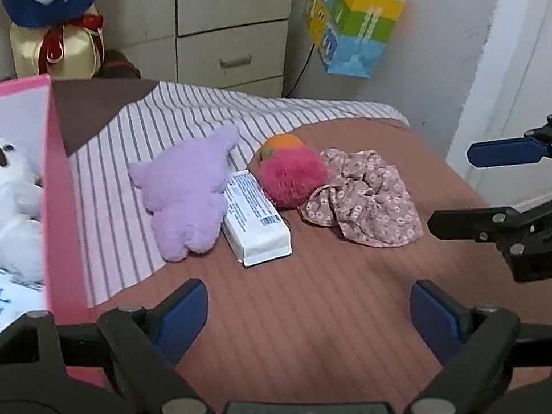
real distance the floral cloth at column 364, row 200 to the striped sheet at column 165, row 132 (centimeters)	21.2
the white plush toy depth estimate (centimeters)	23.7
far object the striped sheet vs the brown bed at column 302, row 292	striped sheet
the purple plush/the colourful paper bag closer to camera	purple plush
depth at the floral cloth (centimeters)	33.5
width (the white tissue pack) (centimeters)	4.4
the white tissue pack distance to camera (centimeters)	32.4
